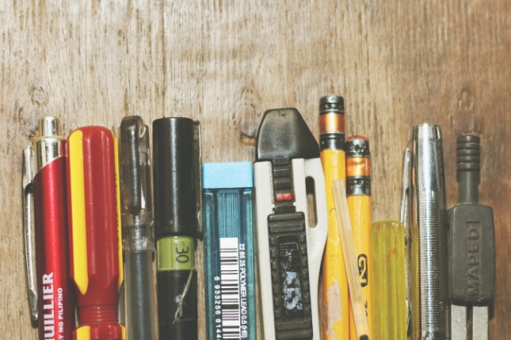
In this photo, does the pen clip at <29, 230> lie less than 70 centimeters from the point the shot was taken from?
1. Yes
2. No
1. Yes
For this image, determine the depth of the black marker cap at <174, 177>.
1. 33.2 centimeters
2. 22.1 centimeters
1. 33.2 centimeters
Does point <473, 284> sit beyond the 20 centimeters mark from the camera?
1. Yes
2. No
1. Yes
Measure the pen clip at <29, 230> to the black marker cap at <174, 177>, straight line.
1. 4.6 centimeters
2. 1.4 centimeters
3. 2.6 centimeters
1. 4.6 centimeters
